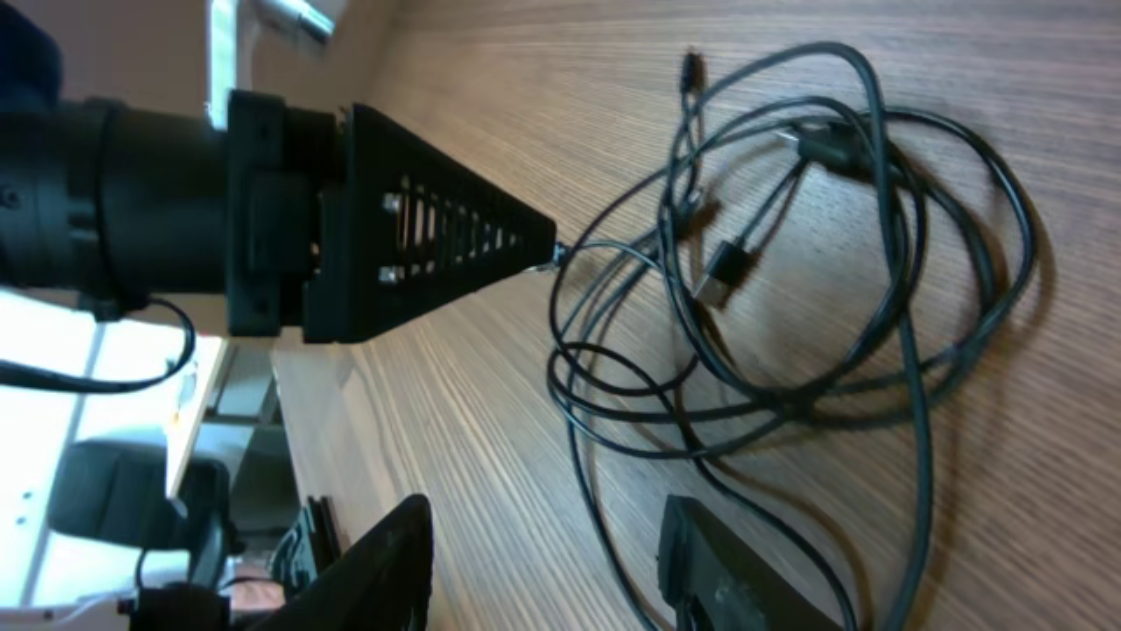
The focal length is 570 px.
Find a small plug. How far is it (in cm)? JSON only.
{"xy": [729, 265], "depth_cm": 24.8}
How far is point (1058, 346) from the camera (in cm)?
16.0
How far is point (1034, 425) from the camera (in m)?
0.160
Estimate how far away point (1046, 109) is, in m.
0.174
